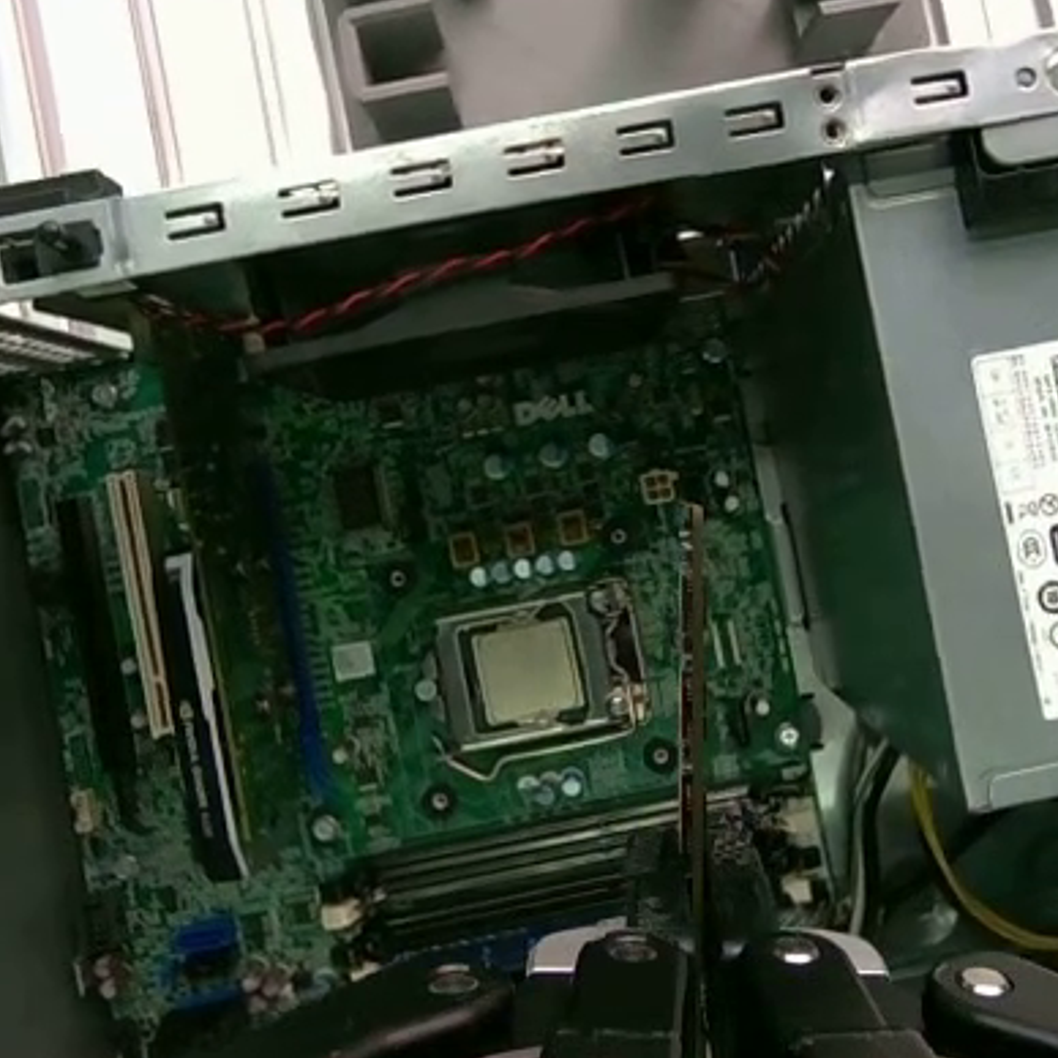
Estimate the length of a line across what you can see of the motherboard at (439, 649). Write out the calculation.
True size ≈ 24.2 cm
Edge pixels: (61, 727), (777, 581)
Apparent size = sqrt((777 - 61)^2 + (727 - 581)^2) = 731 px
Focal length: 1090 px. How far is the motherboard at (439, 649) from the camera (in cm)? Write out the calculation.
Distance = focal length * true size / apparent size = 1090 * 24.2 / 731 = 36.1 cm
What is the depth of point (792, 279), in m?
0.29
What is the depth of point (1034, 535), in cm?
22.5
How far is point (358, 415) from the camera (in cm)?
36.2
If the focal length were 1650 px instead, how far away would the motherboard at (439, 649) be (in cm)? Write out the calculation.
Distance = focal length * true size / apparent size = 1650 * 24.2 / 731 = 54.6 cm
